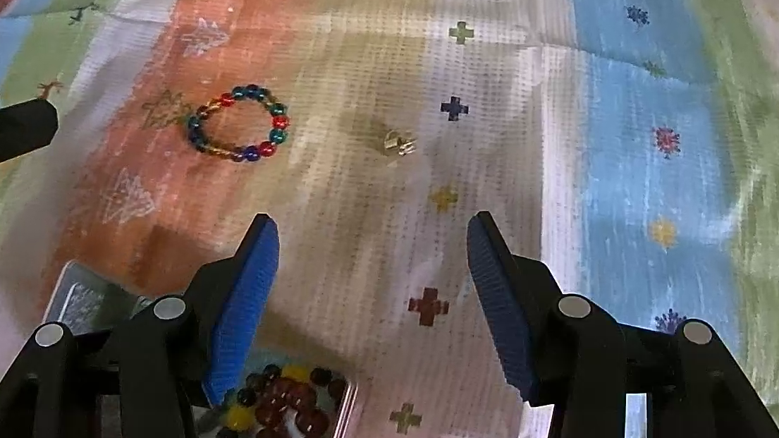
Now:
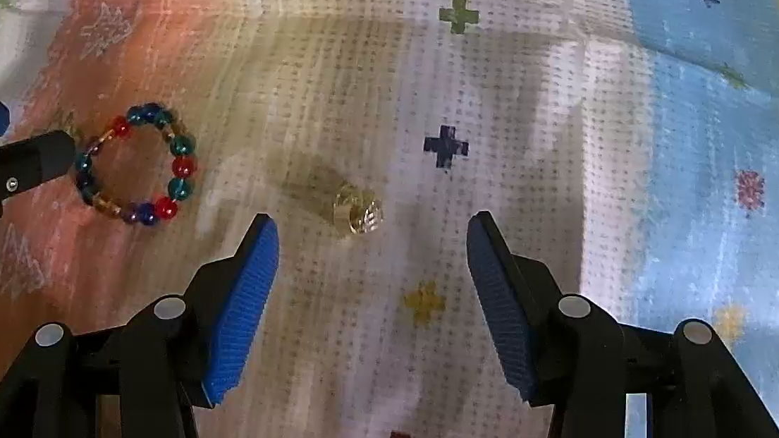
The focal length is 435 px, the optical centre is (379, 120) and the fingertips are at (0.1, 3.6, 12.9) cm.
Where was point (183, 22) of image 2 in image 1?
[271, 35]
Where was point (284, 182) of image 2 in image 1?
[351, 131]
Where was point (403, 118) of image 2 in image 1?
[428, 92]
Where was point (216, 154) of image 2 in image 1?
[303, 115]
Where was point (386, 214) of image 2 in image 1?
[418, 148]
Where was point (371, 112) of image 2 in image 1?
[407, 89]
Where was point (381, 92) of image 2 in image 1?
[413, 78]
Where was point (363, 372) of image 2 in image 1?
[405, 245]
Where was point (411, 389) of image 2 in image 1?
[437, 255]
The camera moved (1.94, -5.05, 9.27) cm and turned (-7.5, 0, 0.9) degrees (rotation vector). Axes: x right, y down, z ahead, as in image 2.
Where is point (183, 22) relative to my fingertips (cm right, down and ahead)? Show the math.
In image 1: (271, 35)
Lens distortion: too large to triangulate
Depth by eye ≈ 19.6 cm
Right of the camera ≈ -9.7 cm
Down from the camera ≈ -4.8 cm
Offset = (right, down, depth) - fingertips = (-9.7, -4.8, 19.6) - (0.1, 3.6, 12.9) = (-9.8, -8.4, 6.7) cm
Between the fingers? no
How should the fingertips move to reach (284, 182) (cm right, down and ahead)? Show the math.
In image 1: (351, 131)
Lens distortion: small
Corrected for the turn = (351, 131) rotated by (7.5, 0, -0.9) degrees = (351, 74)
Shift in y = 74 - 182 = -108 px
Pixels from centre = 74 - 120 = -46 px
Depth = (focal length × move down - pixels from centre × move ahead) / shift = (435 × (-5.05) - (-46) × 9.27) / (-108) = (-2196.75 - (-426.42)) / (-108) = -1770.33 / (-108) = 16.4 cm
Right of the camera = (x - centre x) × depth / focal length = (284 - 379) × 16.4 / 435 = -3.6 cm
Down from the camera = (y - centre y) × depth / focal length = (182 - 120) × 16.4 / 435 = 2.3 cm
Offset = (right, down, depth) - fingertips = (-3.6, 2.3, 16.4) - (0.1, 3.6, 12.9) = (-3.7, -1.3, 3.5) cm
Between the fingers? no
